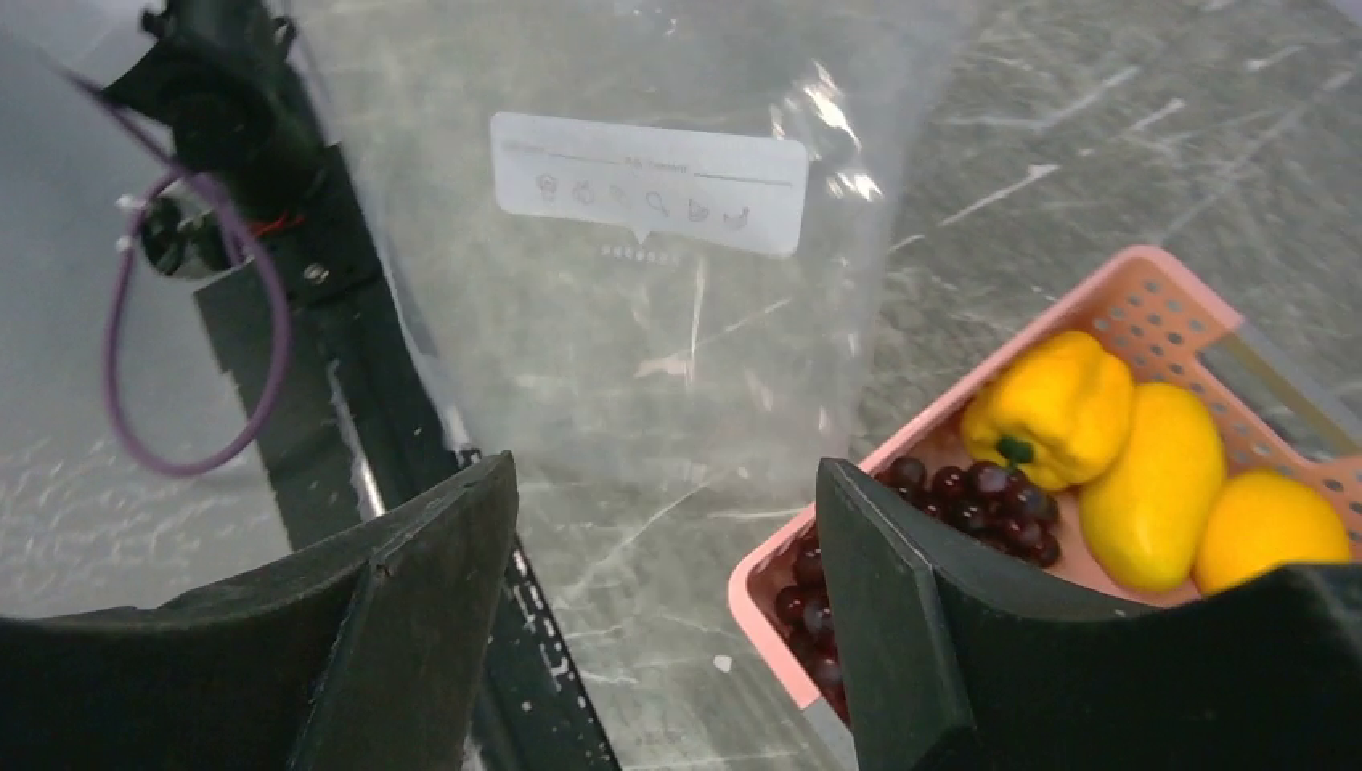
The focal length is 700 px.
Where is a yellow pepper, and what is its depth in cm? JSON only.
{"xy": [1048, 416], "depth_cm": 35.0}
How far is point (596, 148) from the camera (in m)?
0.49
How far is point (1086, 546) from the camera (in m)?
0.39
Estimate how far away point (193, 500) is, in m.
0.41
